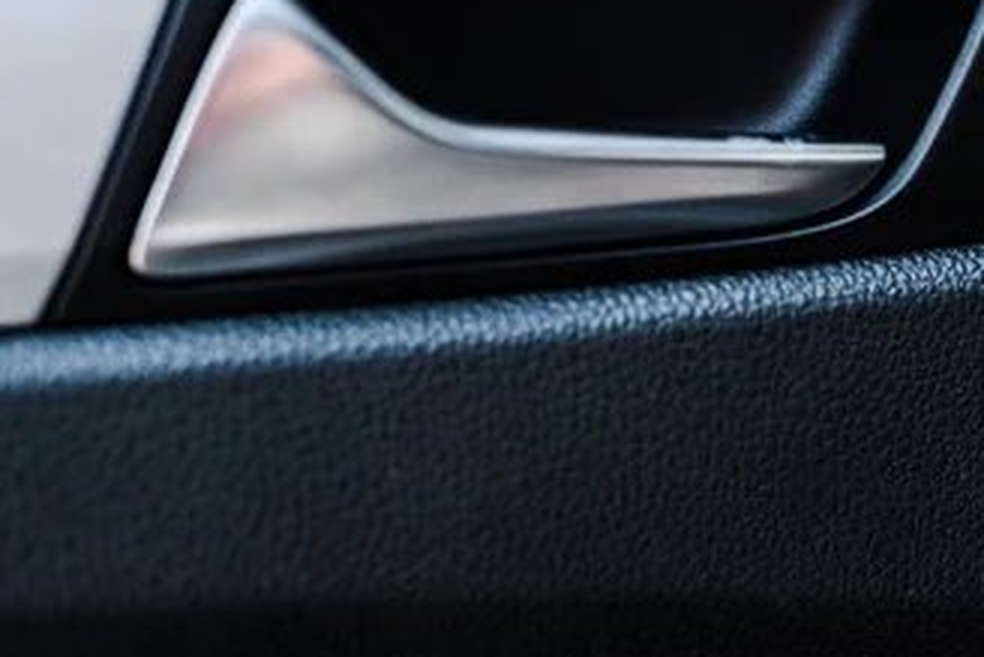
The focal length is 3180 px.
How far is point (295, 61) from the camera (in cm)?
48.2
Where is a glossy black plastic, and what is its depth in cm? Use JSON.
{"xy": [925, 163], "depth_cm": 51.7}
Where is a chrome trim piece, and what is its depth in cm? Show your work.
Pixel: (424, 169)
Opposite edges: (166, 157), (862, 187)
Size in pixels = √((862 - 166)² + (187 - 157)²) = 697 px
Actual size ≈ 10.7 cm
Depth = focal length · actual size / size in pixels = 3180 · 10.7 / 697 = 48.8 cm
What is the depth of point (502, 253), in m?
0.497
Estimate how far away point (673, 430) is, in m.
0.502
